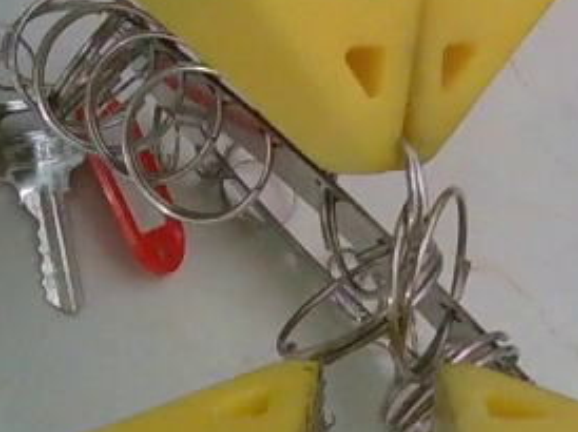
Input: Estimate the distance that separates the spot at pixel <45, 121> and the spot at pixel <321, 72>.
A) 9.2 cm
B) 12.9 cm
Output: B)
Input: Camera distance of the spot at pixel <541, 95>?
A) 35.2 cm
B) 74.3 cm
C) 7.9 cm
D) 16.7 cm
Output: A)
Input: Between the spot at pixel <321, 72> and the spot at pixel <163, 178>, which is at greater depth?
A) the spot at pixel <163, 178>
B) the spot at pixel <321, 72>
Output: A)
Input: The spot at pixel <102, 167> — depth?
A) 41.7 cm
B) 20.8 cm
Output: B)
